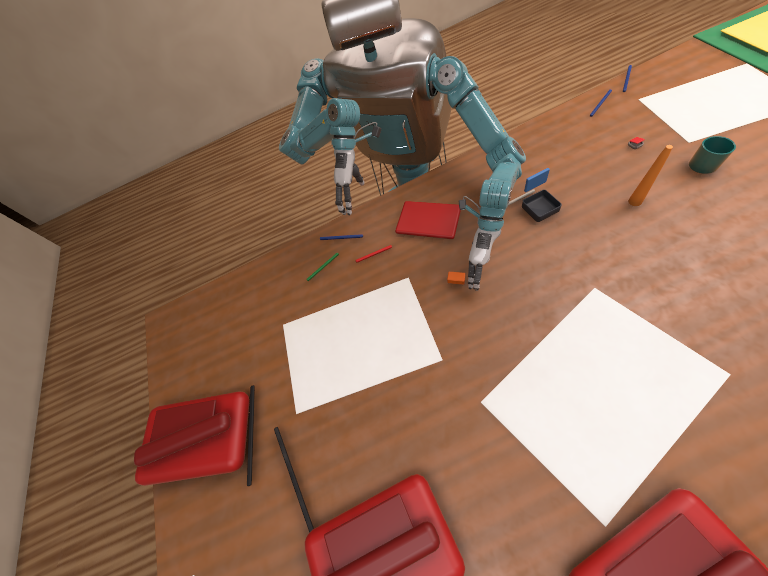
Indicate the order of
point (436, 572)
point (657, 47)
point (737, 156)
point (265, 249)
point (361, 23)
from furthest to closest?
1. point (657, 47)
2. point (265, 249)
3. point (737, 156)
4. point (361, 23)
5. point (436, 572)

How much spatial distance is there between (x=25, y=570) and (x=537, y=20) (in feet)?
16.284

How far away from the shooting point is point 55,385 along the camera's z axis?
206.2 centimetres

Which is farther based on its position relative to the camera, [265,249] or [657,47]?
[657,47]

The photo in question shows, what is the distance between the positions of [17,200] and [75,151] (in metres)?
0.682

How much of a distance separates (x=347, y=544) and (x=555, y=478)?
1.501 feet

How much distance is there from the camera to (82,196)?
9.647ft

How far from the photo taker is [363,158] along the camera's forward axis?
2.496m

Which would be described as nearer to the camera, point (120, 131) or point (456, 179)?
point (456, 179)

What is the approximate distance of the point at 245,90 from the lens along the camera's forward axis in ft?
9.351

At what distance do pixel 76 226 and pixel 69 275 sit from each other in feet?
1.872

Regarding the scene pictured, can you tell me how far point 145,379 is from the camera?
1.945 m

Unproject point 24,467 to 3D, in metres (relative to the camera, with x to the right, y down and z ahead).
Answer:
(-1.952, 0.975, 1.797)

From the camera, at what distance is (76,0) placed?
209.0 cm

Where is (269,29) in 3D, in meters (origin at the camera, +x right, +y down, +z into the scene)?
(-0.901, -2.034, 2.604)

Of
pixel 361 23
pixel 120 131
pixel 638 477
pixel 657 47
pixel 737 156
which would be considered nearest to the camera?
pixel 638 477

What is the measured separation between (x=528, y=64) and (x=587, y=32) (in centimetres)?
57.3

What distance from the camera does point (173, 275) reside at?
2314 mm

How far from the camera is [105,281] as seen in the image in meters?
2.431

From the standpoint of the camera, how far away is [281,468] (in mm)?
835

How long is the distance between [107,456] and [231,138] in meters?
2.581

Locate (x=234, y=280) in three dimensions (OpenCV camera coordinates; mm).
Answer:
(-529, -27, 1172)
